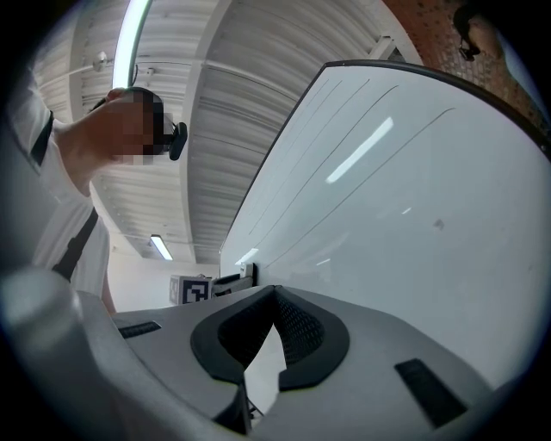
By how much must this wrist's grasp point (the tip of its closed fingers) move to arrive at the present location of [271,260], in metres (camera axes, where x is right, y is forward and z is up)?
(0.001, 0.223, -0.053)

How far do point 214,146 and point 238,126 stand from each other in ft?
1.37

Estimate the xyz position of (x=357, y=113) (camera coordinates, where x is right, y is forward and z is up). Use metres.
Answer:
(0.146, 0.165, 0.186)

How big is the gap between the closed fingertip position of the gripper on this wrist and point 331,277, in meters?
0.12

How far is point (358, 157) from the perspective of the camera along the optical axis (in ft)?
0.54

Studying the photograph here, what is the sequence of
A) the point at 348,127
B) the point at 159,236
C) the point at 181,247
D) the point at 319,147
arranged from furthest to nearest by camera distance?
the point at 181,247, the point at 159,236, the point at 319,147, the point at 348,127

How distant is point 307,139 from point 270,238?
275mm

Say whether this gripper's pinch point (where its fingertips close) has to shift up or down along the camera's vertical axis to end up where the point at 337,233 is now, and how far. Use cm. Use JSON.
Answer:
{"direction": "up", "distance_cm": 3.2}

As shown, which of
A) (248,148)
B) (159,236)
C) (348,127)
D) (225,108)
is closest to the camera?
(348,127)

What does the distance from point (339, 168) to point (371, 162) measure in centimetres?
5.5

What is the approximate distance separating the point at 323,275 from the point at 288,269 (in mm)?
89

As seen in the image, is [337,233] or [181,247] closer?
[337,233]

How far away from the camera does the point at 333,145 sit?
211 millimetres

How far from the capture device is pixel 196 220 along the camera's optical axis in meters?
2.53

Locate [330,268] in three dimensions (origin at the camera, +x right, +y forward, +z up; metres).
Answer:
(0.083, 0.177, -0.072)

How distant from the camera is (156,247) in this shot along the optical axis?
2.21 m

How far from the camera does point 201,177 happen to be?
5.881 feet

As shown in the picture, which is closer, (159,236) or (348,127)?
(348,127)

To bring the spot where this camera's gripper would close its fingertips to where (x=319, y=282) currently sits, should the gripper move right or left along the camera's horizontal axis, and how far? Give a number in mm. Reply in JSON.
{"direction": "right", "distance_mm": 79}

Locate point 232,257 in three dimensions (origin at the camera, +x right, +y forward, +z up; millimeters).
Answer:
(-229, 698, -210)

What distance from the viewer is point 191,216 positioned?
2.39m

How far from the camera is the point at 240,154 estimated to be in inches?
65.92

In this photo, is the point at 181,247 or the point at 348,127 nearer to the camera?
the point at 348,127

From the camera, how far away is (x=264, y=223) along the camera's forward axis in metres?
0.41

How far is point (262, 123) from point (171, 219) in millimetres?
2469

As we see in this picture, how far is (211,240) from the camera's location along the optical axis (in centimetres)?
320.7

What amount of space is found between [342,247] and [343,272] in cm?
3.4
